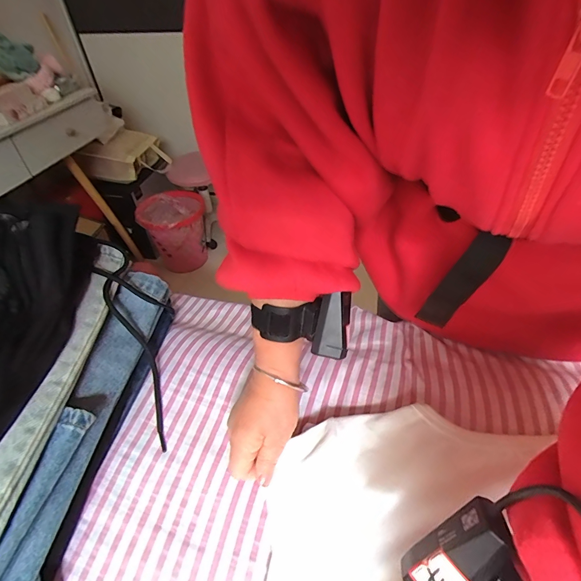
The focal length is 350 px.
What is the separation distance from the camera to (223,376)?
43.0cm

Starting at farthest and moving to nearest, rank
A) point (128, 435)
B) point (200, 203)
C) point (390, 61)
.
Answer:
point (200, 203), point (128, 435), point (390, 61)

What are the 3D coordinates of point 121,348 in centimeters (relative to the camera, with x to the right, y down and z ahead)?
(-20.0, 6.8, 41.3)

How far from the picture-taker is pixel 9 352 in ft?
1.006

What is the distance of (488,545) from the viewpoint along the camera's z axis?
19.6 centimetres

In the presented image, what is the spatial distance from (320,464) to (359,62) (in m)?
0.329

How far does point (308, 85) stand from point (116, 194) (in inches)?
62.26

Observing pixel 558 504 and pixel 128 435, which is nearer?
pixel 558 504

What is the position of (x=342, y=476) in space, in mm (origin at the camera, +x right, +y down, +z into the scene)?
(50, 177, 333)

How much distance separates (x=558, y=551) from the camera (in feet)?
0.546

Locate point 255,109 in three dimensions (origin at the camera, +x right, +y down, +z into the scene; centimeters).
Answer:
(-2.7, -14.1, 27.2)

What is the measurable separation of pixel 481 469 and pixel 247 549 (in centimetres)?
23.4

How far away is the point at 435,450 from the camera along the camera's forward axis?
0.347 metres

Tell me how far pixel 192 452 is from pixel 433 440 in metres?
0.251

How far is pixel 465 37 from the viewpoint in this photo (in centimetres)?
15.6

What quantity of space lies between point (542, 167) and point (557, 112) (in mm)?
27

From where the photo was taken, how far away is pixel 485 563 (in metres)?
0.196

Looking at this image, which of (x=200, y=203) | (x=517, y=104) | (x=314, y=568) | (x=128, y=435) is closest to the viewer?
(x=517, y=104)

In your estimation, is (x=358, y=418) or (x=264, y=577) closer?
(x=264, y=577)

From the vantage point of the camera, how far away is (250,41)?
214 mm

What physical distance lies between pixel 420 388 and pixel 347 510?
6.44 inches

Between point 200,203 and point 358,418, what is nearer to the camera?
point 358,418

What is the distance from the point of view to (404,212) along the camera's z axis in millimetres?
365
